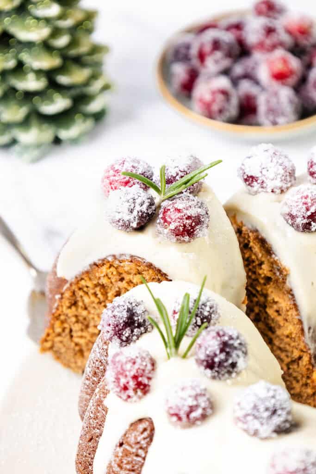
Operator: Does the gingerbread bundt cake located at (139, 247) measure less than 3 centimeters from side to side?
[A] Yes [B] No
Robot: B
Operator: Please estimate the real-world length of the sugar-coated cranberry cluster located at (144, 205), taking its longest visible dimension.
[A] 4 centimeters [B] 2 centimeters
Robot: A
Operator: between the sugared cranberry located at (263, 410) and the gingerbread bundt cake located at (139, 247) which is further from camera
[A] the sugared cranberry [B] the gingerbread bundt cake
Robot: B
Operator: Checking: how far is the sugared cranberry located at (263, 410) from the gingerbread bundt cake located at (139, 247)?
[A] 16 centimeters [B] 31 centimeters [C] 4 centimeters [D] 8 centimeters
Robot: D
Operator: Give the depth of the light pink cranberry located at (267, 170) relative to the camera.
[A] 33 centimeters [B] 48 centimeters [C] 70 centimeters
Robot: A
